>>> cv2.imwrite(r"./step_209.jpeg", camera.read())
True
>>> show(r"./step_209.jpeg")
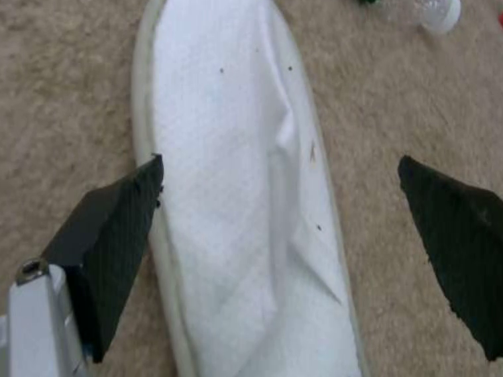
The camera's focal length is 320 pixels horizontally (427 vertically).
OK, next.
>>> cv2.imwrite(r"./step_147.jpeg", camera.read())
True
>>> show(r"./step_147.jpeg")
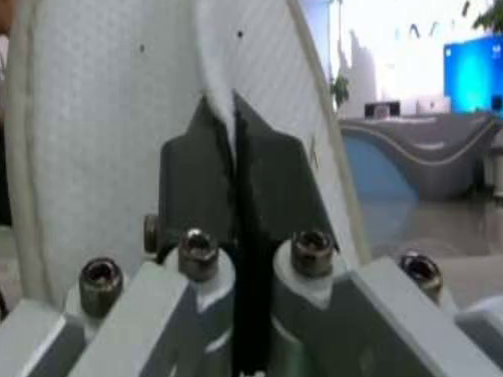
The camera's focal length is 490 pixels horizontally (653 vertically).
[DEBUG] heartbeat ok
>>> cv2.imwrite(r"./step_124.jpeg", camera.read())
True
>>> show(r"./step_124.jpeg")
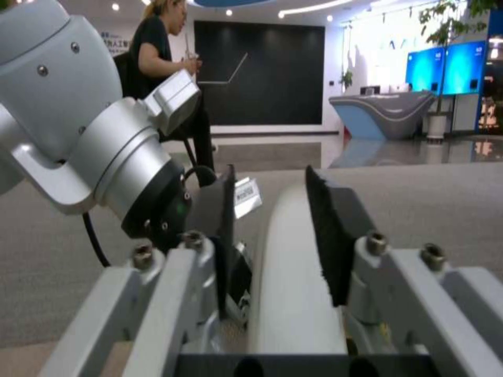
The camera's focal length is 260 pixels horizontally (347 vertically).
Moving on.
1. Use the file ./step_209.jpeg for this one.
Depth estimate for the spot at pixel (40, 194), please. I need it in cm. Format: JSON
{"result_cm": 12.8}
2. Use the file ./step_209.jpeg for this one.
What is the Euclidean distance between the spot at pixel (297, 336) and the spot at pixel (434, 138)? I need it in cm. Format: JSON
{"result_cm": 20.1}
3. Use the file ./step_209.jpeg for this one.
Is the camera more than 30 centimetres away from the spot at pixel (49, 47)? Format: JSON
{"result": false}
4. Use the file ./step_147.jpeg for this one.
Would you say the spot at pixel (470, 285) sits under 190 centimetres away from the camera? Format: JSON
{"result": false}
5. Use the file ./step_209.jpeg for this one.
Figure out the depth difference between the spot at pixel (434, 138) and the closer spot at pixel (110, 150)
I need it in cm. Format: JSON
{"result_cm": 12.1}
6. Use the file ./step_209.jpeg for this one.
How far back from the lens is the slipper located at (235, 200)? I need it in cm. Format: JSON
{"result_cm": 14.6}
